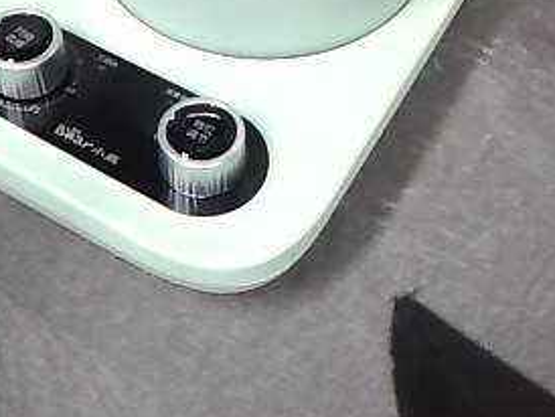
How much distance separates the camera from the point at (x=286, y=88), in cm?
About 37.1 cm.
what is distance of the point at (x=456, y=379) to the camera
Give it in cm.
About 10.1 cm.
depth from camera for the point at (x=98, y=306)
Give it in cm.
About 37.5 cm.
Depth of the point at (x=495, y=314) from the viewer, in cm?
About 38.6 cm.
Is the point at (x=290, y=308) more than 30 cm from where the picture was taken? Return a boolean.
True
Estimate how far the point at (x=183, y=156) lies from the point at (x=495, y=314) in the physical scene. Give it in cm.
About 14.6 cm.
